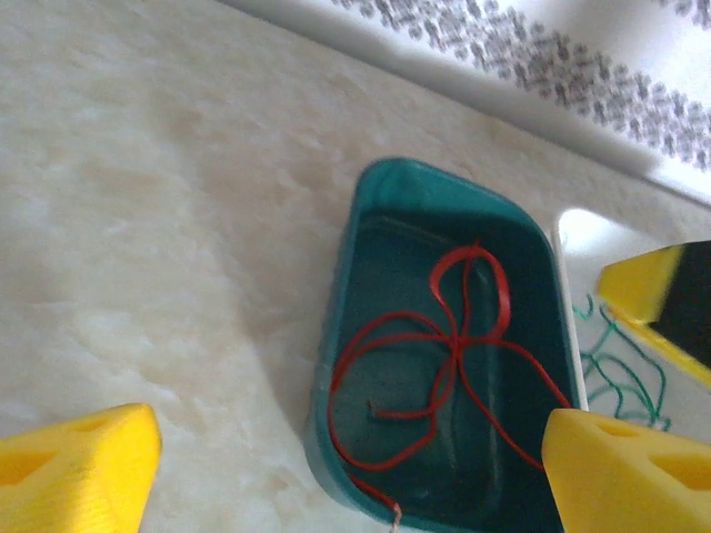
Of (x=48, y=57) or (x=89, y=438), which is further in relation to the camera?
(x=48, y=57)

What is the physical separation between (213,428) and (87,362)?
3.10 inches

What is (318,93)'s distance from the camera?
0.437m

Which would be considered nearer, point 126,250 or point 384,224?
point 126,250

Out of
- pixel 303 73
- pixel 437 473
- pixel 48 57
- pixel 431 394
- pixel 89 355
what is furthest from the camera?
pixel 303 73

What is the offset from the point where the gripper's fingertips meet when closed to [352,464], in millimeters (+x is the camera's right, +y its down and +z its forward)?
(2, 82, 166)

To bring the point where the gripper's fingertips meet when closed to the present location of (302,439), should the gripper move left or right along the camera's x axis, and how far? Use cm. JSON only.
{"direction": "left", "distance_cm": 2.8}

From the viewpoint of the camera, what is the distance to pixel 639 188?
1.918 feet

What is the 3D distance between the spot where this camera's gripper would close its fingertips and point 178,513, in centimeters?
17.8

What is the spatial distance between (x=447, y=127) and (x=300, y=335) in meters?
0.316

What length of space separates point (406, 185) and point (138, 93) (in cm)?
23.0

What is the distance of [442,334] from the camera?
33.2cm

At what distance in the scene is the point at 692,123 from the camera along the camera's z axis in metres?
0.549

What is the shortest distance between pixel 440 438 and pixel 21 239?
29.1cm

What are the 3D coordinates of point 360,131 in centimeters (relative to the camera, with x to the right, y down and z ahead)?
(1.2, -13.6, 42.9)

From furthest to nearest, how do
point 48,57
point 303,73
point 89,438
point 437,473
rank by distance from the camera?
point 303,73, point 48,57, point 437,473, point 89,438

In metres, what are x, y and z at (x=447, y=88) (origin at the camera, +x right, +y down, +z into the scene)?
(0.123, -0.225, 0.539)

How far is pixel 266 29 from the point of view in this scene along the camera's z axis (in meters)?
0.460

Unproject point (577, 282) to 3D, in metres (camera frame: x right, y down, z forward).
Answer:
(0.224, 0.012, 0.426)

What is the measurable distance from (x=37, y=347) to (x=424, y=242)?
0.280m

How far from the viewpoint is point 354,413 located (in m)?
0.277

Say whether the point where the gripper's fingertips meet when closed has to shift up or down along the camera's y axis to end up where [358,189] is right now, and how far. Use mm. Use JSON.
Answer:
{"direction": "up", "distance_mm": 88}

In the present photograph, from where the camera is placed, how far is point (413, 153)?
442mm

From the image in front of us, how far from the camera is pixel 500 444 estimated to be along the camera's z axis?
29.8 centimetres

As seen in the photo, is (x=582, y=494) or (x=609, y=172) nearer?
(x=582, y=494)

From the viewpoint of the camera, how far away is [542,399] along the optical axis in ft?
0.940

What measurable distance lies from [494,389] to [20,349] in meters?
0.302
